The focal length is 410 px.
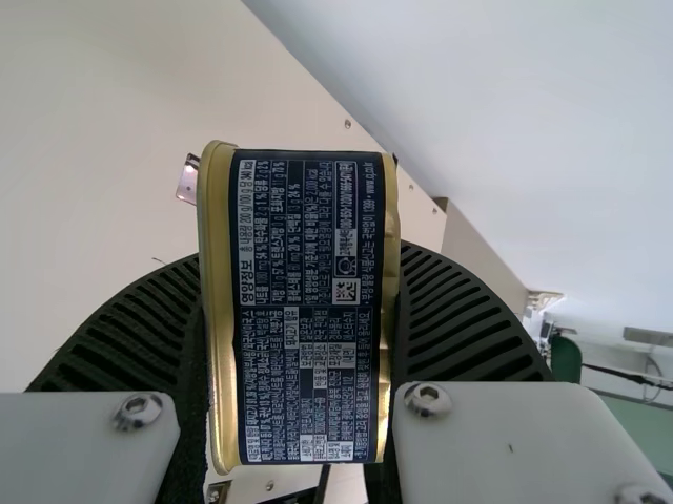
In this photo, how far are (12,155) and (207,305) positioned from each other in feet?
1.085

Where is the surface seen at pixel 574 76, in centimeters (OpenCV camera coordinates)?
(33.1, -23.6, 56.5)

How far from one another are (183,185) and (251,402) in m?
0.386

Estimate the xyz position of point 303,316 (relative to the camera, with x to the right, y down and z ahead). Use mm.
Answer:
(-8, 18, 102)

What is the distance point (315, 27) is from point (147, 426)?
60.3 centimetres

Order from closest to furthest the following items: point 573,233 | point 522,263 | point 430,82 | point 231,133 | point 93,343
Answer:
1. point 93,343
2. point 231,133
3. point 430,82
4. point 573,233
5. point 522,263

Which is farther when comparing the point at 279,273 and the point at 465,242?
the point at 465,242

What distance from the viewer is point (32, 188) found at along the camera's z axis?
13.24 inches

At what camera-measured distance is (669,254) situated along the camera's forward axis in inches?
39.92

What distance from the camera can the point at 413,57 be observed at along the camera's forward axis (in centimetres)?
58.1

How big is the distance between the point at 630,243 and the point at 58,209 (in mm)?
1160

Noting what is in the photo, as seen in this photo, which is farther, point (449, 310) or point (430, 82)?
point (430, 82)

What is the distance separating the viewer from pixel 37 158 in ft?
1.106

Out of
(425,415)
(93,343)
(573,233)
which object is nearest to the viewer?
(425,415)

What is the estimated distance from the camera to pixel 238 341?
0.333 ft

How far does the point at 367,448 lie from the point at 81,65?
0.402 meters

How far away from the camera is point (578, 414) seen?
6.4cm

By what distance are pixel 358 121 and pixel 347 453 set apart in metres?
0.700

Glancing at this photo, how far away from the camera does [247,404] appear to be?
0.345 ft

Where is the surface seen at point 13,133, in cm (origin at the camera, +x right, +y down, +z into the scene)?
(-25.7, -8.9, 32.3)

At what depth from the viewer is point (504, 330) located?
0.090m

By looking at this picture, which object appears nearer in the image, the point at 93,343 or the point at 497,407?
the point at 497,407

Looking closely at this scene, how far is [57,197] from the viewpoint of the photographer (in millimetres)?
351
